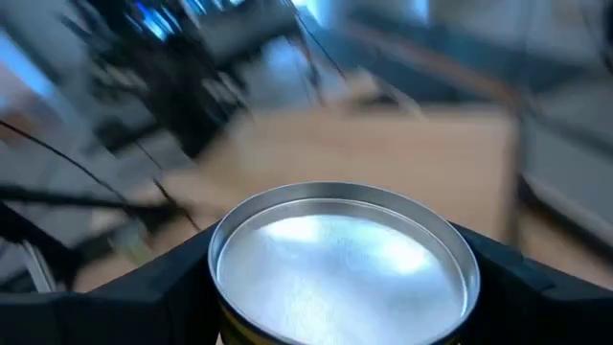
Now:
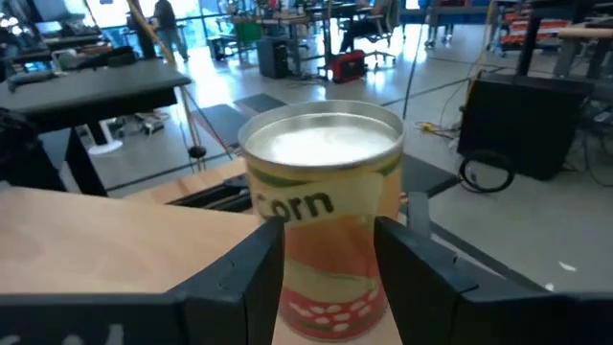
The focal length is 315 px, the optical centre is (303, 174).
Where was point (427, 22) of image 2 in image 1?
out of view
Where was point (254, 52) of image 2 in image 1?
out of view
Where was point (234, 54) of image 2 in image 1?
out of view
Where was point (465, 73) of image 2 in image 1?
out of view
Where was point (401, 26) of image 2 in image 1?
out of view
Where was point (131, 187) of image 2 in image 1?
hidden
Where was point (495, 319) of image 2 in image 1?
on the gripper
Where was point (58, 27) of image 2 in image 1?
out of view
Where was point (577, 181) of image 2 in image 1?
out of view
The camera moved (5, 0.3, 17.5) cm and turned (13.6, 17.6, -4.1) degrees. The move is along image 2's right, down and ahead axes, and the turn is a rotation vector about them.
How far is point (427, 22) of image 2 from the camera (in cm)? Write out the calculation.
In image 1: out of view, so can't triangulate
Depth ≈ 508.1 cm
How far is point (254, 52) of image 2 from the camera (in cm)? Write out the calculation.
In image 1: out of view, so can't triangulate
Depth ≈ 533.2 cm
